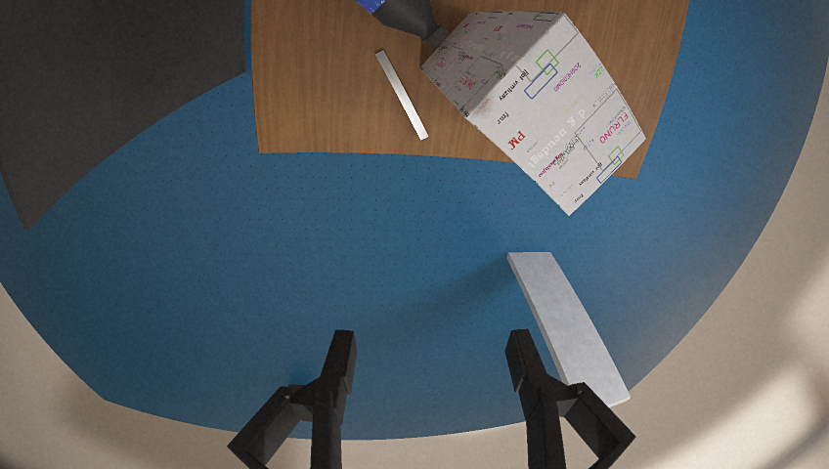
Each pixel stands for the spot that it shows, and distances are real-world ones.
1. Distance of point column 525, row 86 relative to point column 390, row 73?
22.3cm
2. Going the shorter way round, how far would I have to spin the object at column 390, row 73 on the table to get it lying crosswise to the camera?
64 degrees
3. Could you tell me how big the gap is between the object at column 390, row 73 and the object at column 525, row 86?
2.8cm
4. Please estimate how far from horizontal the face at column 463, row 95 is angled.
90 degrees
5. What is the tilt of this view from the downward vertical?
38 degrees
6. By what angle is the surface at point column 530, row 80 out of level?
0 degrees
